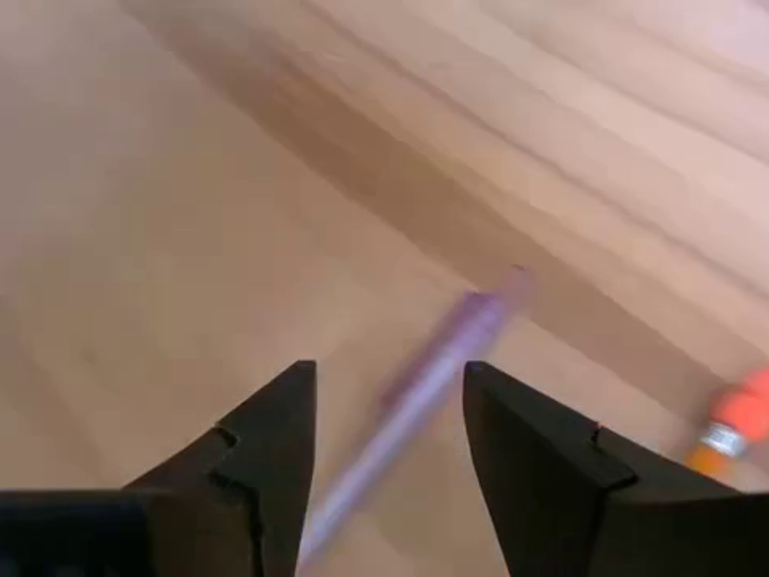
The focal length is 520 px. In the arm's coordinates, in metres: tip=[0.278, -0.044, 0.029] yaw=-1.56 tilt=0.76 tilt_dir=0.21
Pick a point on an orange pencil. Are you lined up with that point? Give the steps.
Orange pencil: pixel (752, 414)
Spot straight below the gripper: (410, 412)
Gap right in the picture ≈ 0.087 m
Gap up in the picture ≈ -0.004 m
Picture right, in the arm's axes = (cos(yaw), sin(yaw)) = (cos(-1.56), sin(-1.56)) = (0.011, -1.000)
Picture up, in the arm's axes = (-sin(yaw), cos(yaw)) = (1.000, 0.011)
Move = gap right · picture right + gap up · picture up = 0.087 · (0.011, -1.000) + (-0.004) · (1.000, 0.011) = (-0.003, -0.087) m
Goal = tip + move = (0.278, -0.044) + (-0.003, -0.087) = (0.275, -0.131) m
Length of the move = √((-0.003)² + (-0.087)²) = 0.087 m
Lined up (within 0.02 m)? 0.087 ≥ 0.02, so no
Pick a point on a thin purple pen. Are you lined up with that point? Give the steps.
Thin purple pen: pixel (458, 345)
Spot straight below the gripper: (410, 412)
Gap right in the picture ≈ 0.015 m
Gap up in the picture ≈ 0.019 m
Picture right, in the arm's axes = (cos(yaw), sin(yaw)) = (cos(-1.56), sin(-1.56)) = (0.011, -1.000)
Picture up, in the arm's axes = (-sin(yaw), cos(yaw)) = (1.000, 0.011)
Move = gap right · picture right + gap up · picture up = 0.015 · (0.011, -1.000) + 0.019 · (1.000, 0.011) = (0.019, -0.015) m
Goal = tip + move = (0.278, -0.044) + (0.019, -0.015) = (0.297, -0.059) m
Length of the move = √(0.019² + (-0.015)²) = 0.024 m
Lined up (within 0.02 m)? 0.024 ≥ 0.02, so no
